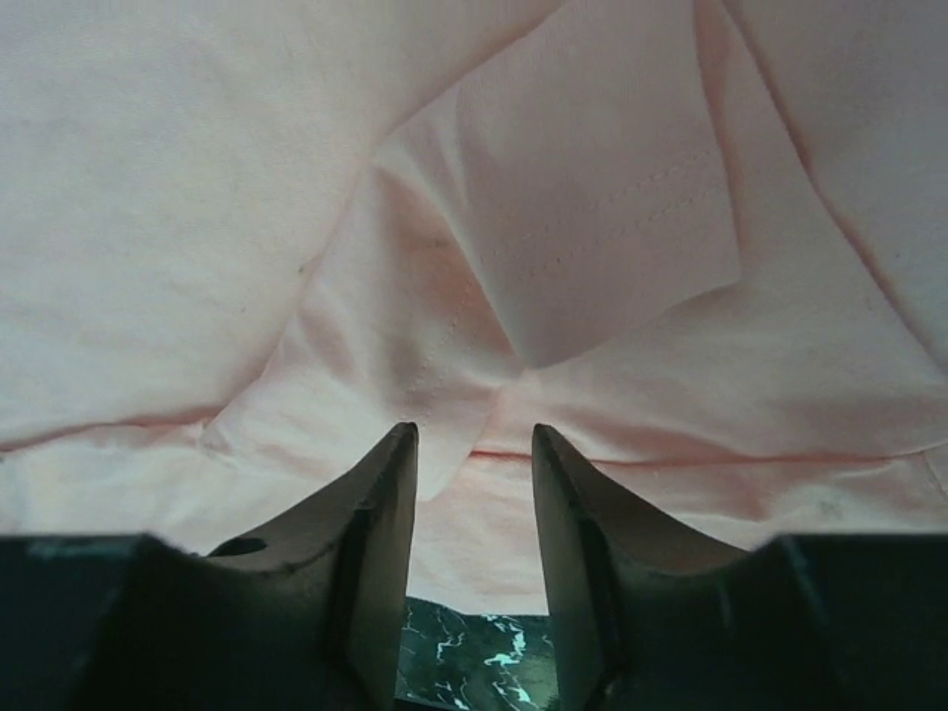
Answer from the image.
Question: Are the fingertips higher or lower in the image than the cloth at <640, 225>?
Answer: lower

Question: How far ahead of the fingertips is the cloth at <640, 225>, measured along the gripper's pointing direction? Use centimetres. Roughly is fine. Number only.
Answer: 2

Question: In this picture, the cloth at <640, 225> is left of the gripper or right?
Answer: right

